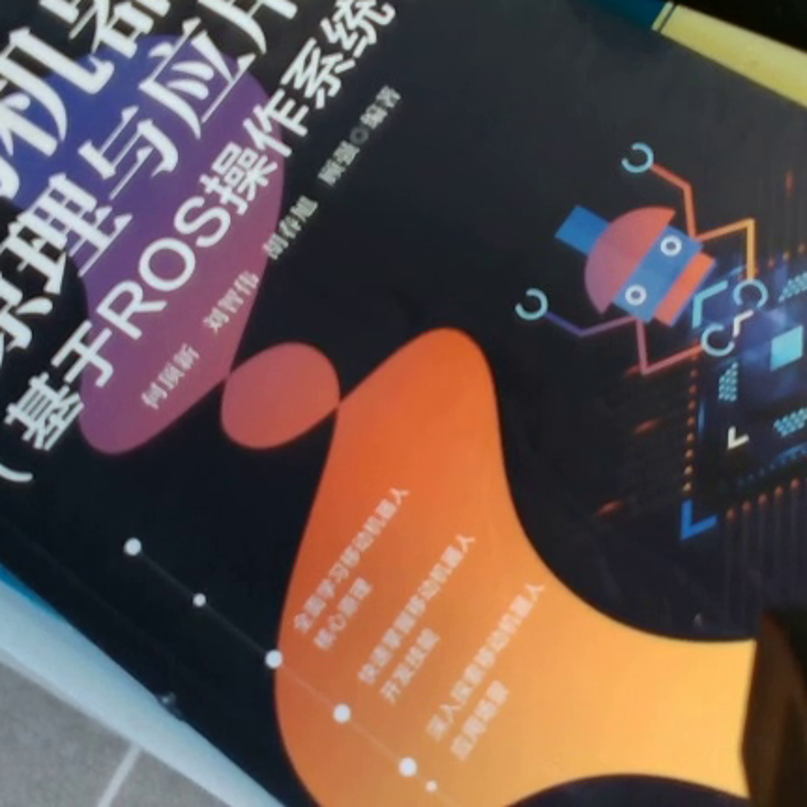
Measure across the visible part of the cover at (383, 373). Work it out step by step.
True size ≈ 17.3 cm
Edge pixels: (135, 672), (662, 39)
Size in pixels = √((662 - 135)² + (672 - 39)²) = 824 px
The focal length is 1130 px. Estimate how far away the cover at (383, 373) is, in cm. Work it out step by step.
Distance from the camera = focal length · true size / size in pixels = 1130 · 17.3 / 824 = 23.7 cm
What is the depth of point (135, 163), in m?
0.258
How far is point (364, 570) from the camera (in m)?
0.221
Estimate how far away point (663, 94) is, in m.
0.243
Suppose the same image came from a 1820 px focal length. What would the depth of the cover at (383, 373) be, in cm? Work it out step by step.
Distance from the camera = focal length · true size / size in pixels = 1820 · 17.3 / 824 = 38.2 cm
